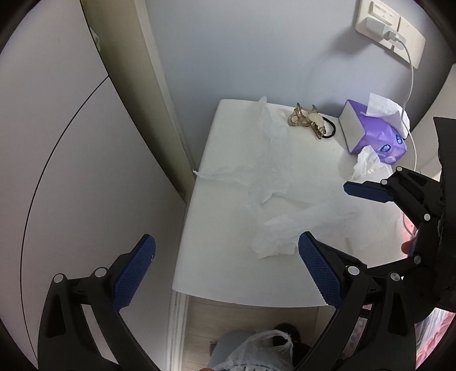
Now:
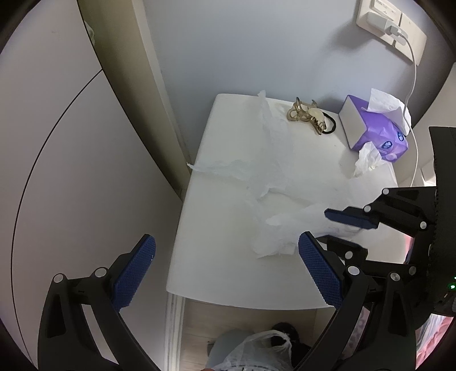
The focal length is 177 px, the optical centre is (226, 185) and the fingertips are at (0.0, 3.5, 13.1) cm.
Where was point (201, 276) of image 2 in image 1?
[206, 274]
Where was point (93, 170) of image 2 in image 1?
[100, 174]
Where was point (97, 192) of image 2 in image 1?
[104, 195]
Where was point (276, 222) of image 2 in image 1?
[276, 224]
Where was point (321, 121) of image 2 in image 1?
[321, 126]
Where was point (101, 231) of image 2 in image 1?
[107, 232]
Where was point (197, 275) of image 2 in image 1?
[203, 274]
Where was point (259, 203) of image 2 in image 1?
[261, 206]
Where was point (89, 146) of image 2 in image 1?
[96, 151]
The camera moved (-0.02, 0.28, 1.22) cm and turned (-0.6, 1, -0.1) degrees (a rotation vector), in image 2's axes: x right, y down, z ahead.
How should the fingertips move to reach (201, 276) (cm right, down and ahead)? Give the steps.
In image 1: (206, 274)
Lens distortion: too large to triangulate
Depth by eye: about 18.0 cm
Right of the camera: about -2.9 cm
Down from the camera: about 10.3 cm
From the fingertips = (right, down, depth) - fingertips = (-2.9, 10.3, 18.0) - (0.0, 3.5, 13.1) = (-2.9, 6.8, 4.9) cm
Between the fingers? no
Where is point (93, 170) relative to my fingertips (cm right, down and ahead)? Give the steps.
In image 1: (100, 174)
Lens distortion: too large to triangulate
Depth by eye: about 20.5 cm
Right of the camera: about -19.7 cm
Down from the camera: about -2.1 cm
From the fingertips = (right, down, depth) - fingertips = (-19.7, -2.1, 20.5) - (0.0, 3.5, 13.1) = (-19.7, -5.6, 7.4) cm
Between the fingers? no
